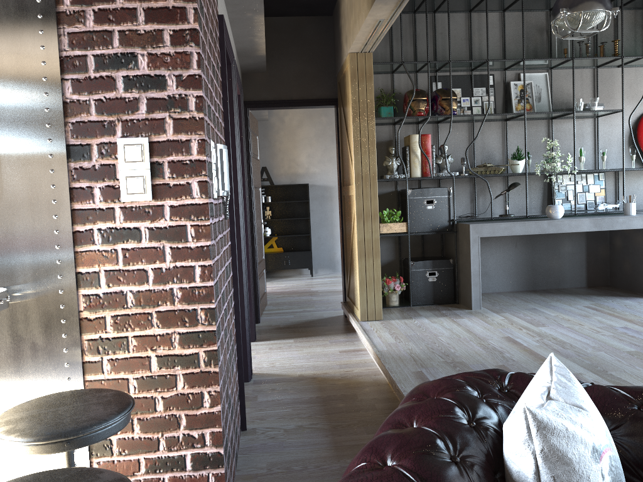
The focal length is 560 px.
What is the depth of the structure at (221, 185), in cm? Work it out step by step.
Edges: (222, 144), (226, 218)
True size ~ 37.4 cm
Apparent size = sqrt((226 - 222)**2 + (218 - 144)**2) = 74 px
Distance from the camera = focal length * true size / apparent size = 560 * 37.4 / 74 = 283.0 cm
